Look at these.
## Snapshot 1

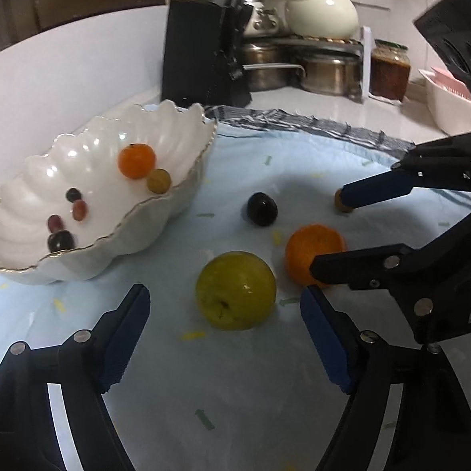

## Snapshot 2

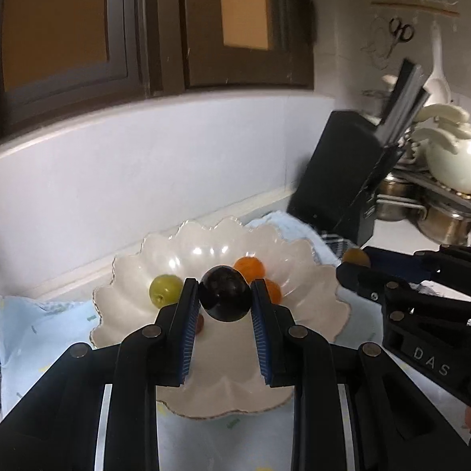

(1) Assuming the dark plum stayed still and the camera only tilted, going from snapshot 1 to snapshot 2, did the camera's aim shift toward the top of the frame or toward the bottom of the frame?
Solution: toward the top of the frame
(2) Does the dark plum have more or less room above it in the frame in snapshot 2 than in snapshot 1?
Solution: more
